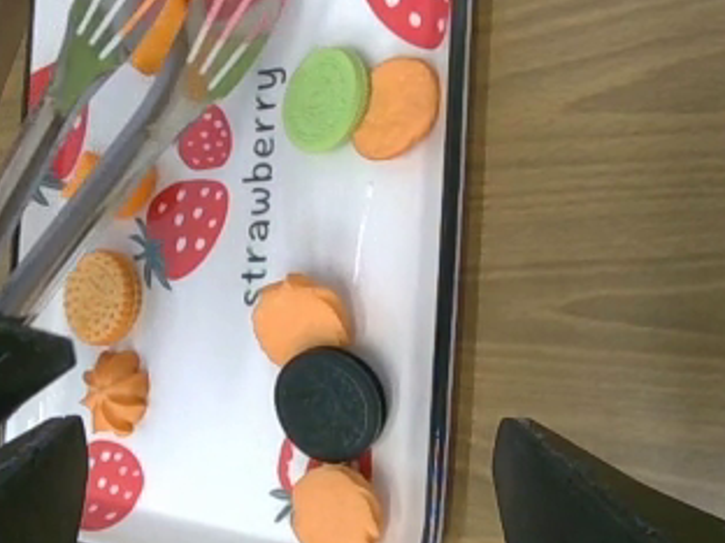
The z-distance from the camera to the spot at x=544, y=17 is 345 millimeters.
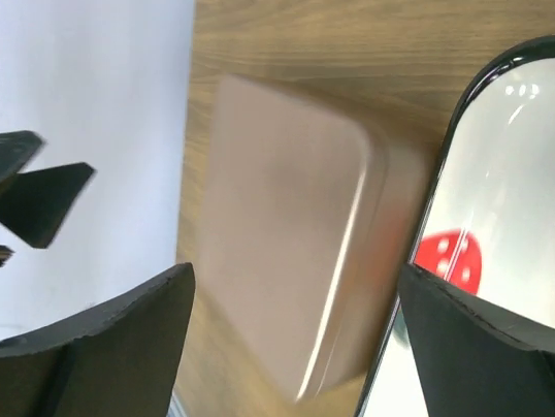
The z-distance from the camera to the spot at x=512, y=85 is 189 millimeters.
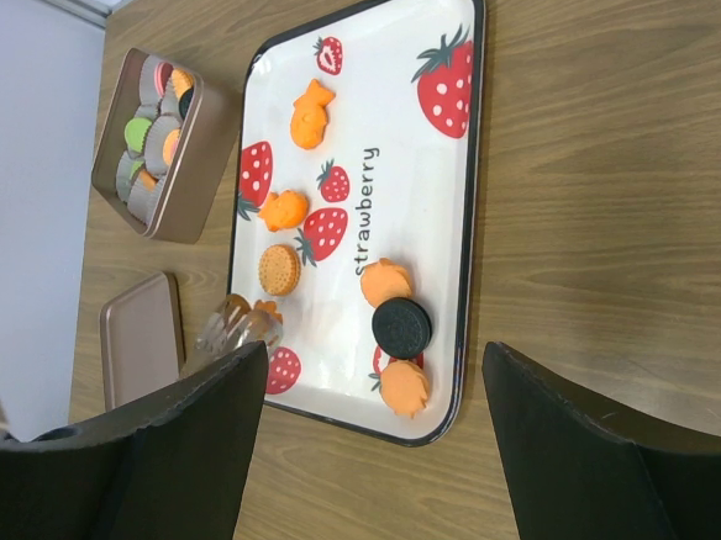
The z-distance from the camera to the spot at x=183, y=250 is 581 millimeters.
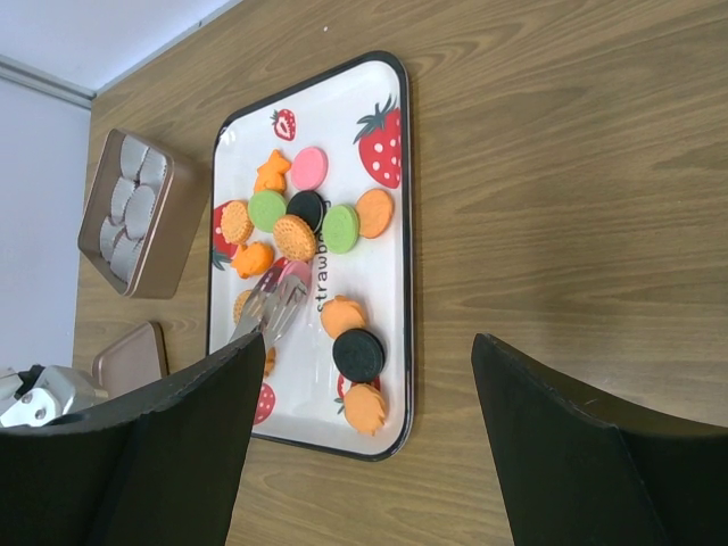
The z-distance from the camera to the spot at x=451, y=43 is 370 millimeters.
